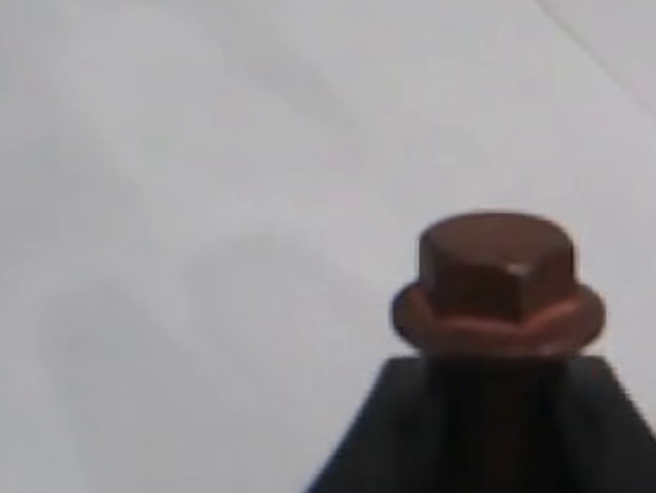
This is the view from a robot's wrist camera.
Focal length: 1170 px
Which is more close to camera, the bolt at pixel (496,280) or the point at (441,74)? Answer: the bolt at pixel (496,280)
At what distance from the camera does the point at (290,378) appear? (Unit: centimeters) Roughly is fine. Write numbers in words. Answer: forty-five centimetres
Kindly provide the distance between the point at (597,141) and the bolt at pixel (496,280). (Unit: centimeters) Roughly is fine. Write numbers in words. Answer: sixty-two centimetres
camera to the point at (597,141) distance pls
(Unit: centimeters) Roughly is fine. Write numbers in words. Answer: seventy centimetres
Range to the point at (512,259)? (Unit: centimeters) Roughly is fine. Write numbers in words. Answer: ten centimetres
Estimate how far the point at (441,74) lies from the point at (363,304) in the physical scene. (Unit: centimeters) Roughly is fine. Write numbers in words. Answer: twenty centimetres
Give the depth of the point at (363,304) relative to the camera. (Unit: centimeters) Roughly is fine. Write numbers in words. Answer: forty-nine centimetres
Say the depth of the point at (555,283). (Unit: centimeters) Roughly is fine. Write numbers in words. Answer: eleven centimetres
